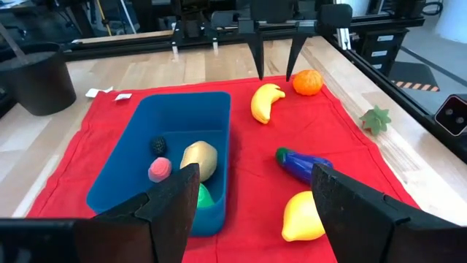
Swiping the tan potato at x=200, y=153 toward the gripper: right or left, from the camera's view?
Right
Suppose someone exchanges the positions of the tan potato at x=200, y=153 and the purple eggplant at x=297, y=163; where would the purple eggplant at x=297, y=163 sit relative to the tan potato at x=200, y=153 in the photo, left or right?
Left
